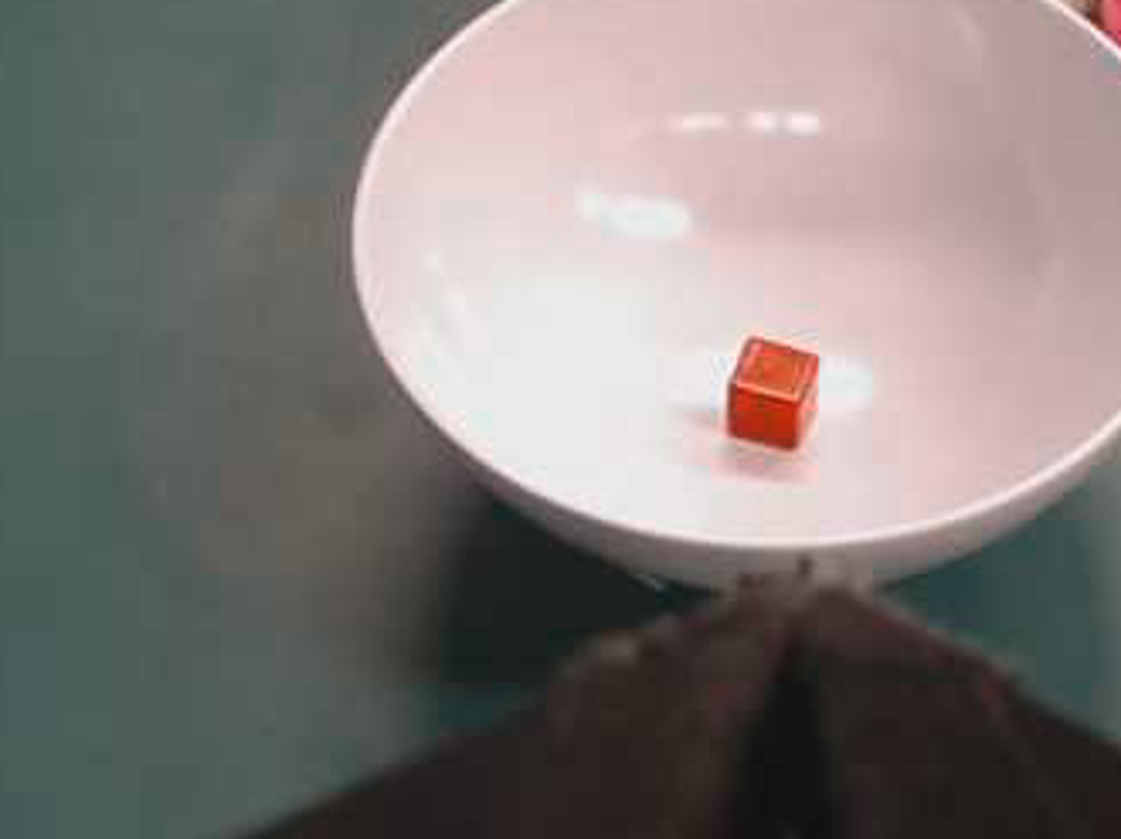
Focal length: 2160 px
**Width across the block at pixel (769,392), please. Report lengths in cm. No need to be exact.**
2

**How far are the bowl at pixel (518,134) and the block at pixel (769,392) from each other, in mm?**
71

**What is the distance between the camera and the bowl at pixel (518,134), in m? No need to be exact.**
0.42

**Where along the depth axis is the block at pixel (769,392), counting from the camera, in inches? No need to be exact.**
16

